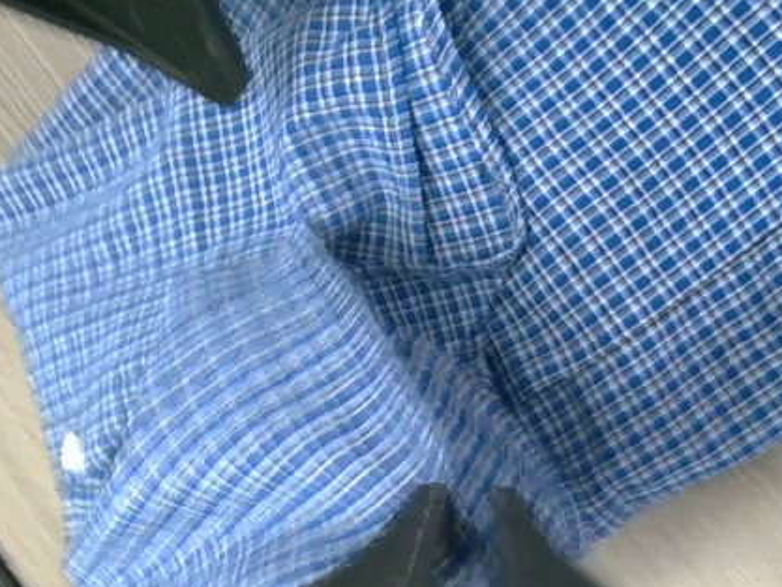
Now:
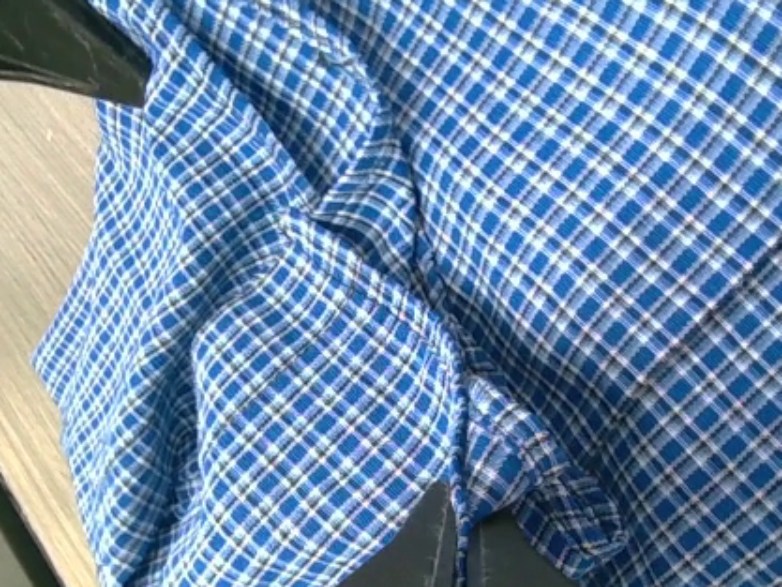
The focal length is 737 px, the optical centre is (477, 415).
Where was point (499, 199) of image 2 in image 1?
[552, 194]
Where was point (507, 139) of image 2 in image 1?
[565, 151]
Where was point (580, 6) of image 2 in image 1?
[640, 76]
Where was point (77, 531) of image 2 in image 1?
out of view
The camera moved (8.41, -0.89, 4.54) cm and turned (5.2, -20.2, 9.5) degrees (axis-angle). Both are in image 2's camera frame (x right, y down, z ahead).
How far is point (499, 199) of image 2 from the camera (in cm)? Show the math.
Match in image 1: (552, 194)
Lens distortion: small
With the camera's turn undone = (552, 194) rotated by (-5.2, 20.2, -9.5) degrees = (793, 216)
Disparity in x = 793 - 499 = 294 px
Pixels from centre = 793 - 477 = 316 px
Depth = (focal length * move right - pixels from centre * move ahead) / disparity = (737 * 8.41 - 316 * 4.54) / 294 = (6198.17 - 1434.64) / 294 = 4763.53 / 294 = 16.2 cm
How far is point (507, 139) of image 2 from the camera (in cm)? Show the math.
Match in image 1: (565, 151)
Lens distortion: small
With the camera's turn undone = (565, 151) rotated by (-5.2, 20.2, -9.5) degrees = (799, 168)
Disparity in x = 799 - 507 = 292 px
Pixels from centre = 799 - 477 = 322 px
Depth = (focal length * move right - pixels from centre * move ahead) / disparity = (737 * 8.41 - 322 * 4.54) / 292 = (6198.17 - 1461.88) / 292 = 4736.29 / 292 = 16.2 cm
